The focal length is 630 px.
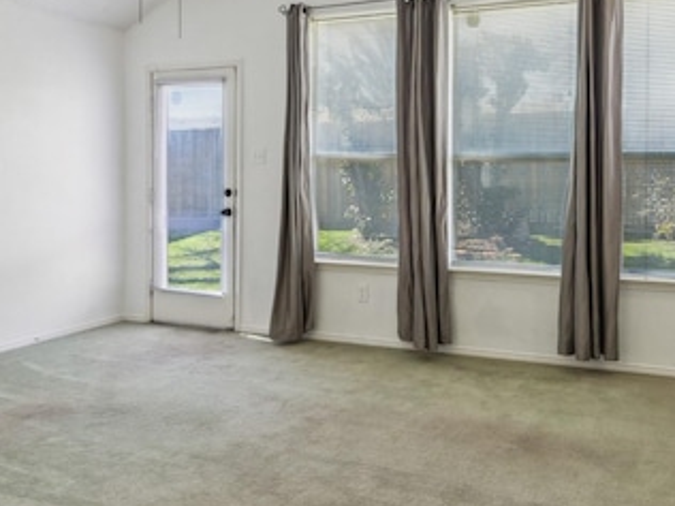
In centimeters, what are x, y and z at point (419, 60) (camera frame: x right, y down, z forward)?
(56, -130, 406)

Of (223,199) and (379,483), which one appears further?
(223,199)

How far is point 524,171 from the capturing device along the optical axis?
13.1ft

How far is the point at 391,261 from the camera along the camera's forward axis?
4548 millimetres

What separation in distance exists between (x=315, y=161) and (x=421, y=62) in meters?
1.16

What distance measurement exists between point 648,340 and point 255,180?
306 cm

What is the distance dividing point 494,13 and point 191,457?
3.15 metres

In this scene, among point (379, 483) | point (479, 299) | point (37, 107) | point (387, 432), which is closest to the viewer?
point (379, 483)

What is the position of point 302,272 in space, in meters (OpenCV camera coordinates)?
(-0.22, 0.12, 4.74)

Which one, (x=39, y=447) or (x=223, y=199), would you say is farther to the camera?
(x=223, y=199)

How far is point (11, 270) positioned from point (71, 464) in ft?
7.96

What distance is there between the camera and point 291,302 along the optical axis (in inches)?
187

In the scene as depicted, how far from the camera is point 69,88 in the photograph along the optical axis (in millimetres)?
5194

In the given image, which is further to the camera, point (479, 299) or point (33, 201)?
point (33, 201)

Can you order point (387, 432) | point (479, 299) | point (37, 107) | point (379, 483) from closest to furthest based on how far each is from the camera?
point (379, 483) < point (387, 432) < point (479, 299) < point (37, 107)

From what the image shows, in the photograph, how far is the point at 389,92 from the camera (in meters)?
4.41

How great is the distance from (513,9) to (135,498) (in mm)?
3411

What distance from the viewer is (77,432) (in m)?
3.36

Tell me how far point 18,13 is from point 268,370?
124 inches

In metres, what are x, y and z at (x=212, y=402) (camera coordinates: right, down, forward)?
(-0.63, 0.78, 3.65)

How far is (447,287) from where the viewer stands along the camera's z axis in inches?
167

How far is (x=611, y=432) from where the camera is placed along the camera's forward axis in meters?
2.93

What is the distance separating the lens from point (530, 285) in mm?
4004
